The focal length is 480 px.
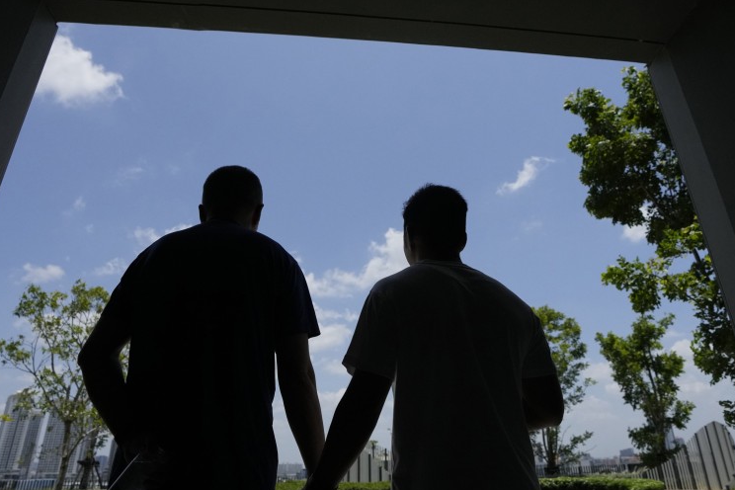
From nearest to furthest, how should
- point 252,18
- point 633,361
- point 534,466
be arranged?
point 534,466 < point 252,18 < point 633,361

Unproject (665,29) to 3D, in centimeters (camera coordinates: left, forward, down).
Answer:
(-108, 183, -79)

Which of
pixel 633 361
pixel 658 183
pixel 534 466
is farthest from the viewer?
pixel 633 361

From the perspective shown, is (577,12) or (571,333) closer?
(577,12)

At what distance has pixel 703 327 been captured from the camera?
5.24m

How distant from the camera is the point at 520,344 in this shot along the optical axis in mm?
1154

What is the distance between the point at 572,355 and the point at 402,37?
12455 mm

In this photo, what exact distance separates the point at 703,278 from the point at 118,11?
576 cm

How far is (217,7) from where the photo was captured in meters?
1.68

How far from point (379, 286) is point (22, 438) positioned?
12527mm

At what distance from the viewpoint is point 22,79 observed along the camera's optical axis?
1.50m

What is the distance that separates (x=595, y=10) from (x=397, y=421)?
1.58m

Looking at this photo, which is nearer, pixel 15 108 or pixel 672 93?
pixel 15 108

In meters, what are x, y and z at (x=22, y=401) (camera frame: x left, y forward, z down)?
(6.64, 8.73, 3.01)

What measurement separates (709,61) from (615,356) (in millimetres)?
10837

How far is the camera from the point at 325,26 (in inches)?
70.5

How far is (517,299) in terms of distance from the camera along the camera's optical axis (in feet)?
4.04

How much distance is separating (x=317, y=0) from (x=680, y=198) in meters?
6.04

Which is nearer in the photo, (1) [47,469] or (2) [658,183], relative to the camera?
(2) [658,183]

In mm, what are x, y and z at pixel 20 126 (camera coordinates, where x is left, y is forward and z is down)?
(1156, 1516, -392)

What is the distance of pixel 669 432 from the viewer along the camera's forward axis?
12558 mm

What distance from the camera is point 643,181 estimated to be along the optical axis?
6293mm

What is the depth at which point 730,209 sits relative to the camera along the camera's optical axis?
1573 millimetres
